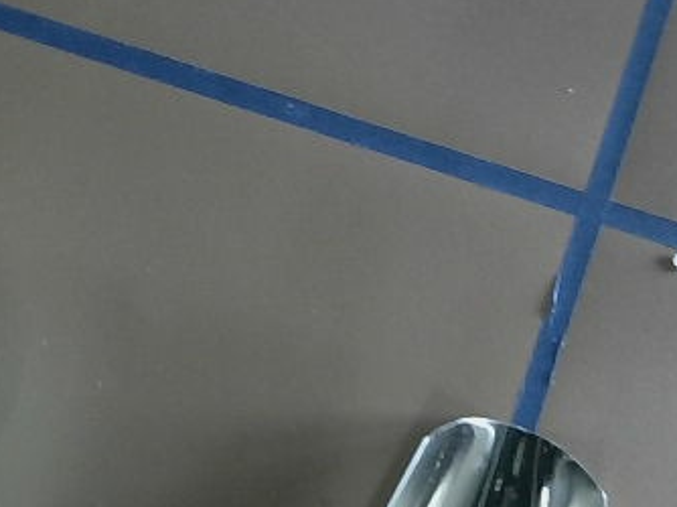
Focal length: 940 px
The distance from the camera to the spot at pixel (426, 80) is 35cm.
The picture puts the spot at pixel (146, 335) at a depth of 35cm.
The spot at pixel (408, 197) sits 35cm from the camera.
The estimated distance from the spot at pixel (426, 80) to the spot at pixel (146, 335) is 14cm.
